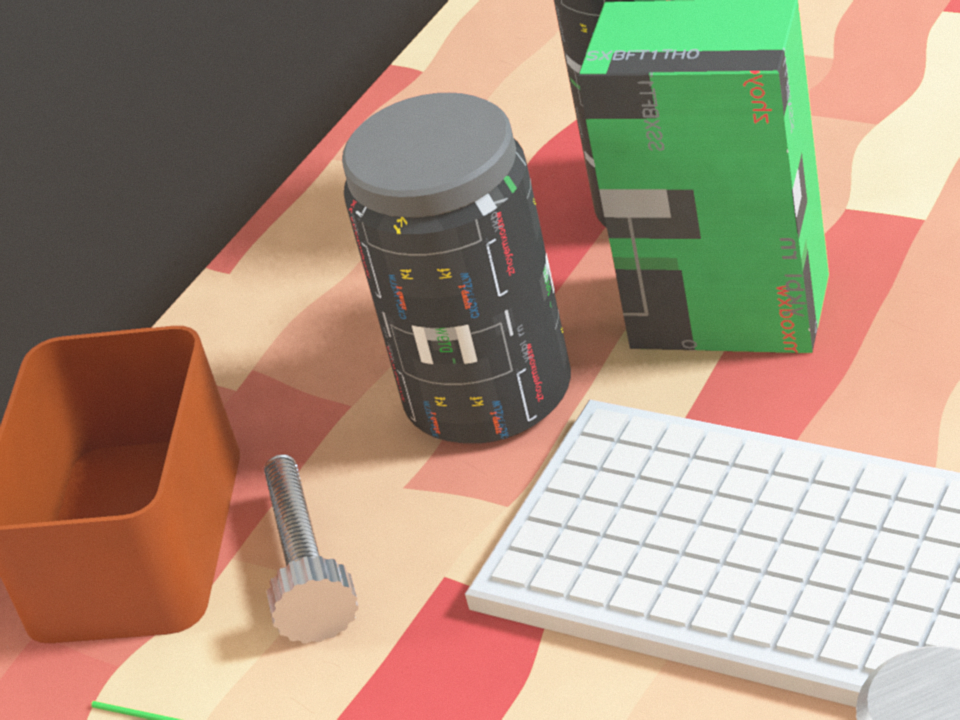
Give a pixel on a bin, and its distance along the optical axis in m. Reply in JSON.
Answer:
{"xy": [107, 464], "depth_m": 1.108}

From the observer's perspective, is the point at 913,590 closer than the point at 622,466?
Yes

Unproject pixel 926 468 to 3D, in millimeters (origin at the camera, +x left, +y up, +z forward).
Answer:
(-196, -48, 986)

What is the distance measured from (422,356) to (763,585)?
196 mm

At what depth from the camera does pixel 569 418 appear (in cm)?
107.5

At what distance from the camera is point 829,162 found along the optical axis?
3.897ft

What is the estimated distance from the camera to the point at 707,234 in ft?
3.421

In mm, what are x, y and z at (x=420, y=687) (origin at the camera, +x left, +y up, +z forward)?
(25, -140, 963)

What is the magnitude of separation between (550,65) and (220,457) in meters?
0.364

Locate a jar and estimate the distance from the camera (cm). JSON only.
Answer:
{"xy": [456, 266], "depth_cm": 99.6}

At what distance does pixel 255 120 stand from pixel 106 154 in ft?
0.597

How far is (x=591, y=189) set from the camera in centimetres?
117.8

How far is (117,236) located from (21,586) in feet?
2.286

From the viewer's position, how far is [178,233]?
5.680 ft

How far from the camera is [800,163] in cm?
103.1

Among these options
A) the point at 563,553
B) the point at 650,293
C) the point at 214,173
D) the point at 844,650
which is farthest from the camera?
the point at 214,173

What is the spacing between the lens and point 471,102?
1.018 m

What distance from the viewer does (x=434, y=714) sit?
0.950m

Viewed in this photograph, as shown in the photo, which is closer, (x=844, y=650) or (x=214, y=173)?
(x=844, y=650)
